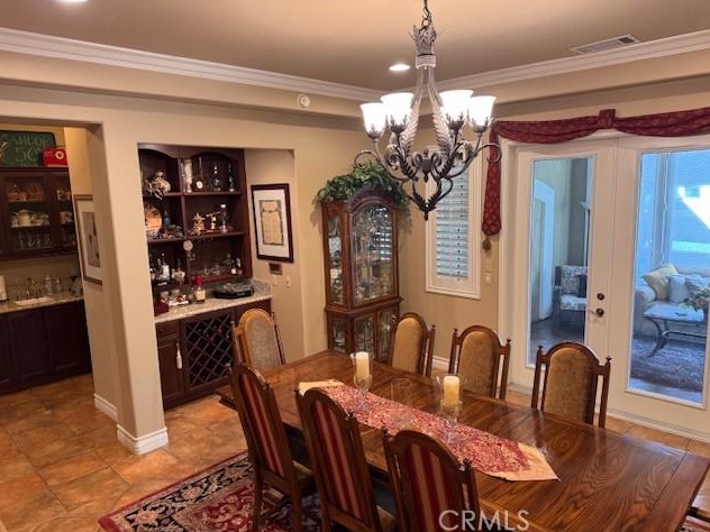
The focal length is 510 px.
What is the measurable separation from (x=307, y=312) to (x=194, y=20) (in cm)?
286

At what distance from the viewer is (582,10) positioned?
8.96 ft

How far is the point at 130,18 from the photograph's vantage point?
2649mm

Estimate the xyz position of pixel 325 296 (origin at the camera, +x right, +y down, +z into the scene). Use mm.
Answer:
(-293, 304, 5062)

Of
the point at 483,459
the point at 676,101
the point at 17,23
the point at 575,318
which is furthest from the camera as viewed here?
the point at 575,318

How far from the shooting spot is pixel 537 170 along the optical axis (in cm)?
445

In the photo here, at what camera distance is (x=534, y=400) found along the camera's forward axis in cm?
293

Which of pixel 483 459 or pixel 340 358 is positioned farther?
pixel 340 358

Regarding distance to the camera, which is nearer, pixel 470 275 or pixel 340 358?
pixel 340 358

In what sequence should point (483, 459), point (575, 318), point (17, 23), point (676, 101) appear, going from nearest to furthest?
1. point (483, 459)
2. point (17, 23)
3. point (676, 101)
4. point (575, 318)

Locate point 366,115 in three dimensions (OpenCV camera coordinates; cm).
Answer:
(6, -77, 263)

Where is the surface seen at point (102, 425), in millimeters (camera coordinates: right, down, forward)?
(-2155, 1367, 4388)

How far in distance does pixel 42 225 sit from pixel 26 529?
11.2 feet

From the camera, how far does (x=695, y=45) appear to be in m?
3.29

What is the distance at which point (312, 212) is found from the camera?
4.88m

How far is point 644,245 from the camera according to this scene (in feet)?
12.9

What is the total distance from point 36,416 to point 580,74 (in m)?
5.36

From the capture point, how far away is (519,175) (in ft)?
14.9

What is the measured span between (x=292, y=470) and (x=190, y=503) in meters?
1.12

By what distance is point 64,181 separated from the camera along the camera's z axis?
18.3ft

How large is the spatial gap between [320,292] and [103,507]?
2530mm

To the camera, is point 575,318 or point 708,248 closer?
point 708,248

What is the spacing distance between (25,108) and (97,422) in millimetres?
2683
